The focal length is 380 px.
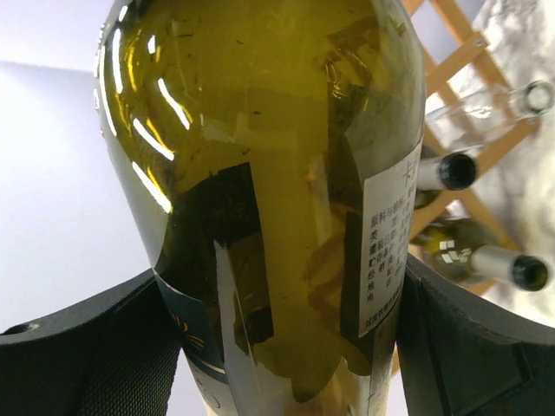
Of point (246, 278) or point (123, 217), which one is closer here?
point (246, 278)

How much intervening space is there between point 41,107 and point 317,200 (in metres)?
0.871

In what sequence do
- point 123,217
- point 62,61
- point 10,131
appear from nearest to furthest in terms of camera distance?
point 123,217 → point 10,131 → point 62,61

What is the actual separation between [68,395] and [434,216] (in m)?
0.380

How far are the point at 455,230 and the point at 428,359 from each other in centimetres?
32.3

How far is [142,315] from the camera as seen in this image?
0.102 metres

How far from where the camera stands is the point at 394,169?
72 mm

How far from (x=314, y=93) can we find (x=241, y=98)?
12 mm

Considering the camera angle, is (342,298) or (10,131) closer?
(342,298)

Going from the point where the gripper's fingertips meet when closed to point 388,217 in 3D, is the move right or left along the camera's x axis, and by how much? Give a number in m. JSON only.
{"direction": "right", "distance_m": 0.017}

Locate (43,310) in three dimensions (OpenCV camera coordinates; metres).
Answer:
(-0.368, 0.163, 0.621)

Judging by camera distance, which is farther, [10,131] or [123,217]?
[10,131]

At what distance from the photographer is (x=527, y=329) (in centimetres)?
7.0

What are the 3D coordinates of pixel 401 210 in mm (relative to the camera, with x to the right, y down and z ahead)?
(27, 0, 79)

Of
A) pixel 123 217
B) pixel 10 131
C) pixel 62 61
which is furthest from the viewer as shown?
pixel 62 61

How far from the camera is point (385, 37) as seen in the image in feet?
0.211

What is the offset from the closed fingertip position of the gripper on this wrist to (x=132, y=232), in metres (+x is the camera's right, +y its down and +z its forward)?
(-0.261, 0.023, 0.539)

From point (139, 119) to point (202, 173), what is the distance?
0.014 meters

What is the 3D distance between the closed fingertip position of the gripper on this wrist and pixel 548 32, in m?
0.443

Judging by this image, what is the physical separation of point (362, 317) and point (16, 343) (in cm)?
6.6

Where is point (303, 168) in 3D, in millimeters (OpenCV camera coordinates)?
(5, -7, 65)

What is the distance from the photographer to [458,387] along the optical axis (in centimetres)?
7.9

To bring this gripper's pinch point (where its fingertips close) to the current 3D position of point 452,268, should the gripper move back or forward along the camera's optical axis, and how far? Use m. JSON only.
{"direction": "forward", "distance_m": 0.230}

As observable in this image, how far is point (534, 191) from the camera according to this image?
1.290ft

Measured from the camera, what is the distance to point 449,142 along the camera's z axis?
42.3cm

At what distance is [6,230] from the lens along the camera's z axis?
2.193 ft

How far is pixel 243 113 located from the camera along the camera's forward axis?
2.42 inches
